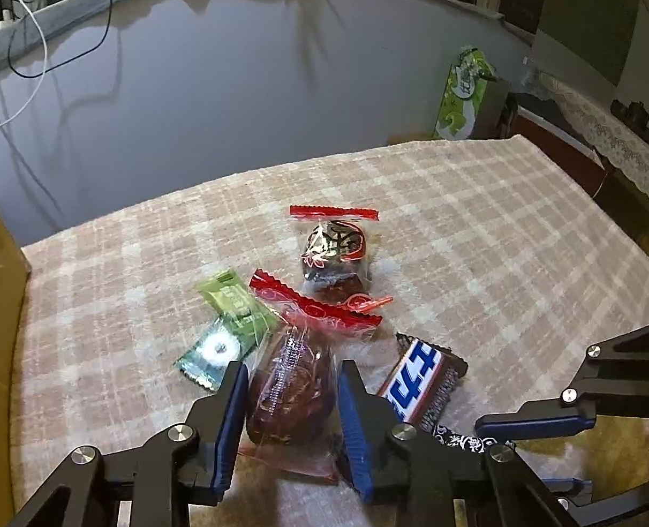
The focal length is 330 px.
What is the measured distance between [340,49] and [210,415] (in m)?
0.721

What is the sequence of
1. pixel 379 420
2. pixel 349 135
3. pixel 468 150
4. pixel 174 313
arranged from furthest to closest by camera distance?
pixel 349 135 > pixel 468 150 > pixel 174 313 > pixel 379 420

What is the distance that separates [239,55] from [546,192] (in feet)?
1.791

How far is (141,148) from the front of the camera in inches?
21.31

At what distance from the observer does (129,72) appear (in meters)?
0.427

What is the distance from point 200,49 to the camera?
0.467m

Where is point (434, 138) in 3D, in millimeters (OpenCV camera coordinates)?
(331, -370, 893)

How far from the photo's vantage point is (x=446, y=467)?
0.204ft

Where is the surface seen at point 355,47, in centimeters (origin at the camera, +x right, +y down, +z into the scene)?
(7.8, -47.1, 60.8)

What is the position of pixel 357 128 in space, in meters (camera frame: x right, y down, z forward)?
(0.089, -0.338, 0.775)

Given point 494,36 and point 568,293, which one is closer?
point 568,293

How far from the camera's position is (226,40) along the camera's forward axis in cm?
48.0

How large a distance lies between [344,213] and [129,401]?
0.152 m

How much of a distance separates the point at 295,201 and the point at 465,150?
0.218 m

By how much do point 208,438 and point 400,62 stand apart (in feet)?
2.758

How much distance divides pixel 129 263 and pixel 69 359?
71 mm

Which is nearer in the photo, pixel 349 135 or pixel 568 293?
pixel 568 293

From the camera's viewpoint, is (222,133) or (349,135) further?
(349,135)

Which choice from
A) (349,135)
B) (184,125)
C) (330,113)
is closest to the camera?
(184,125)

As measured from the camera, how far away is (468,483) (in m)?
0.061

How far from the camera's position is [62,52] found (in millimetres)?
325

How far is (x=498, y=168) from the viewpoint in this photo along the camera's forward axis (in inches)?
12.40

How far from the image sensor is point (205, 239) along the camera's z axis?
0.197 metres
